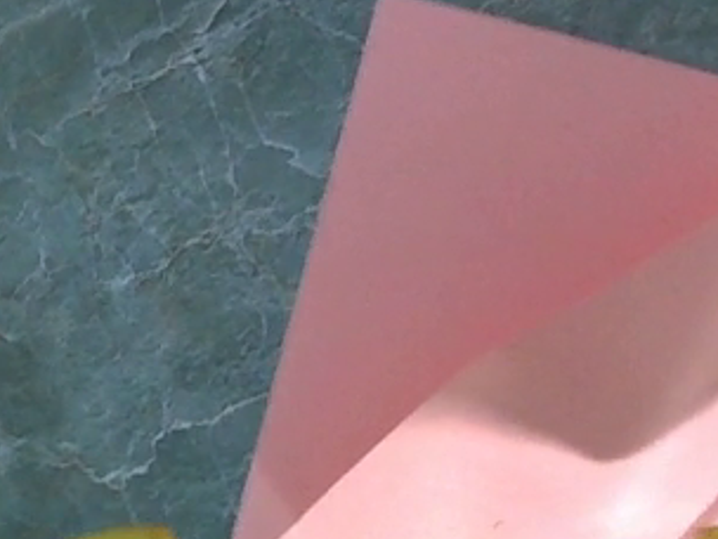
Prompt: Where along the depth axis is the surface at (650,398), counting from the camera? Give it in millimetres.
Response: 100 mm

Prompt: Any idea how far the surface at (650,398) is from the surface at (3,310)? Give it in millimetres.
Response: 118 mm

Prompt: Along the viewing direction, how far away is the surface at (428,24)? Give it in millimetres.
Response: 129 mm

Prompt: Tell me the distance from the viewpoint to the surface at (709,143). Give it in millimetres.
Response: 103 mm

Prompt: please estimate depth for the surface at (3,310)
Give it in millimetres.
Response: 169 mm

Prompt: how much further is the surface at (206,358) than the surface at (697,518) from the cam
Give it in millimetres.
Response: 42 mm

